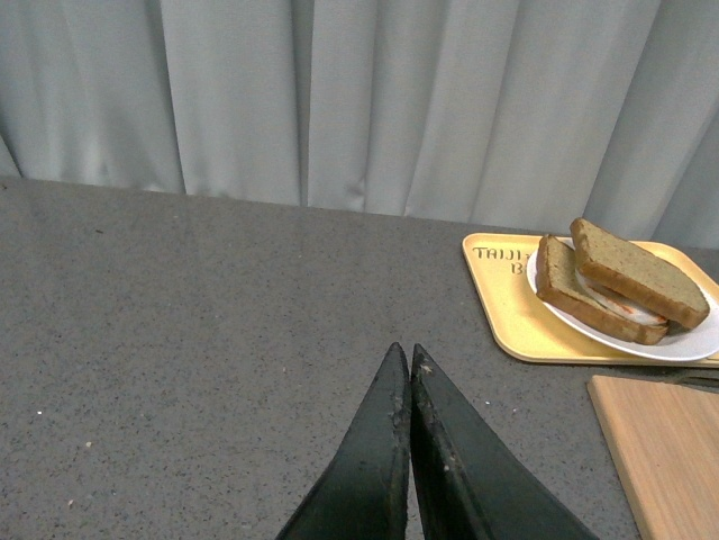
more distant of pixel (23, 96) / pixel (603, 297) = pixel (23, 96)
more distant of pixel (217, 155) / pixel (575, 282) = pixel (217, 155)
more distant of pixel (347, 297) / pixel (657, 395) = pixel (347, 297)
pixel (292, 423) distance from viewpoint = 0.37 m
